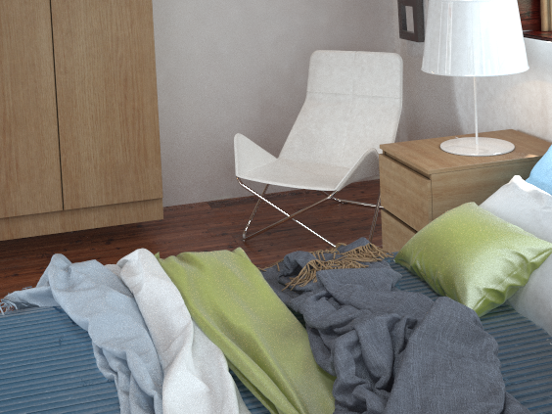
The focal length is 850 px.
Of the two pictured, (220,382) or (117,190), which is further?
(117,190)

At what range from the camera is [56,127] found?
3.71 m

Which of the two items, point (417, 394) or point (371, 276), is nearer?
point (417, 394)

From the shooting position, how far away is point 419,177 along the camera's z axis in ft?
10.4

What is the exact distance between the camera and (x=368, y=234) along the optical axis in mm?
4051

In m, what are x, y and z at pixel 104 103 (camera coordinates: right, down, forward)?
(-0.75, -0.44, 3.74)

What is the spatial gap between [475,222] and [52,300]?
1281 mm

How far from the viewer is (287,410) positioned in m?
1.93

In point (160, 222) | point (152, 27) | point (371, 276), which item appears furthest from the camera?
point (160, 222)

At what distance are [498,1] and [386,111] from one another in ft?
3.42

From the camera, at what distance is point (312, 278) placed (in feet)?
8.45

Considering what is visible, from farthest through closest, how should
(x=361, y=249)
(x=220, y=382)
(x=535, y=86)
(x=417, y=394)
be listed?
(x=535, y=86) > (x=361, y=249) > (x=220, y=382) > (x=417, y=394)

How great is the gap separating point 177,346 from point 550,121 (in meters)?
1.88

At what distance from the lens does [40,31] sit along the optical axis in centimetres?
357

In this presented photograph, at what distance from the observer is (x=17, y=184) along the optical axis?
373cm

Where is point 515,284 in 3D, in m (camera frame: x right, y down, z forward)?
(0.65, 0.20, 2.46)

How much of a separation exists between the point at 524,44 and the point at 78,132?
190 cm

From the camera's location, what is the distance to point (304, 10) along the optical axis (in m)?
4.49

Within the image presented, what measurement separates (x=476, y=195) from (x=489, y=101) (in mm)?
804

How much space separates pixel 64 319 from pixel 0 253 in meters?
1.58

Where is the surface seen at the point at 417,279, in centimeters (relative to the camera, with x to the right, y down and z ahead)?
(43, 21, 275)

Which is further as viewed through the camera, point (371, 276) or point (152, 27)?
point (152, 27)

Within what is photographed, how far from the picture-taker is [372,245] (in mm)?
2808
